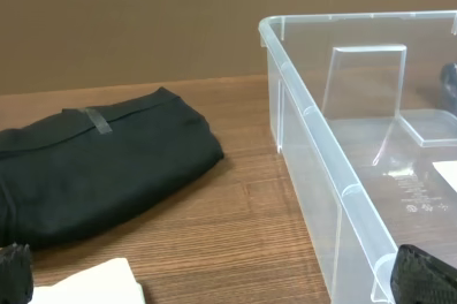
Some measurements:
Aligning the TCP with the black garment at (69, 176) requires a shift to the left.
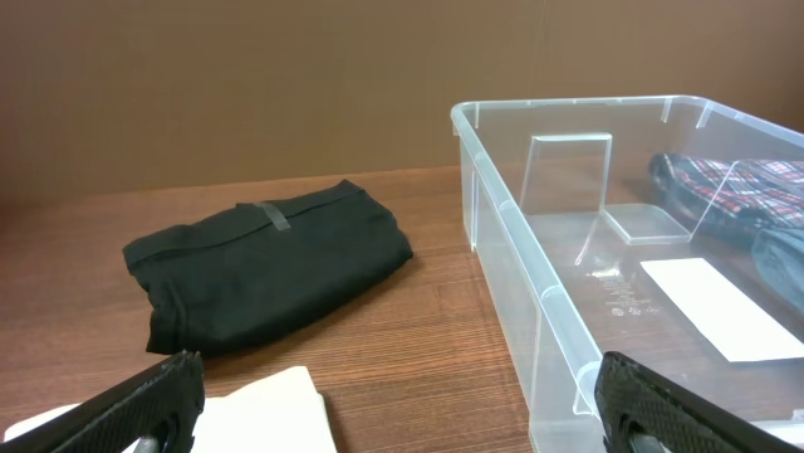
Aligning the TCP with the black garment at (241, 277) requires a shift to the left.
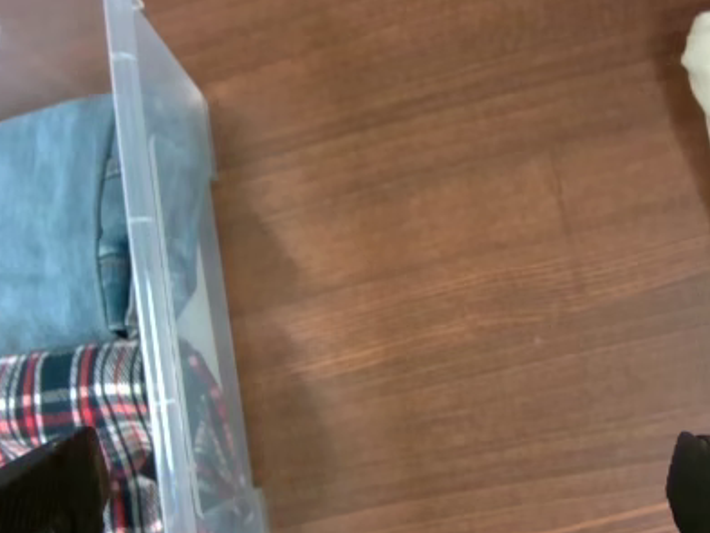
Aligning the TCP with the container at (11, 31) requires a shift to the left.
